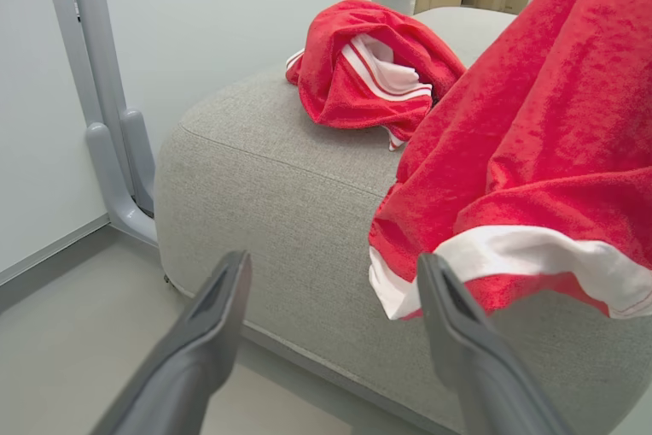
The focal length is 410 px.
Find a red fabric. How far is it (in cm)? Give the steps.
Location: (341, 103)
Opposite edges: (323, 124), (412, 18)
Span in pixels = sqrt((412 - 323)**2 + (124 - 18)**2) = 138 px
Real span ~ 13.7 cm
Distance from the camera = focal length * real span / span in pixels = 410 * 13.7 / 138 = 40.7 cm
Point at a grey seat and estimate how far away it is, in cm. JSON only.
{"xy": [273, 182], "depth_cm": 42.7}
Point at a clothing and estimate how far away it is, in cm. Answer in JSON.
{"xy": [550, 189], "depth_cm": 18.9}
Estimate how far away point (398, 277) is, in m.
0.290
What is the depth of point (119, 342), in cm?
65.1
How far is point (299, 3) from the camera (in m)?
0.997
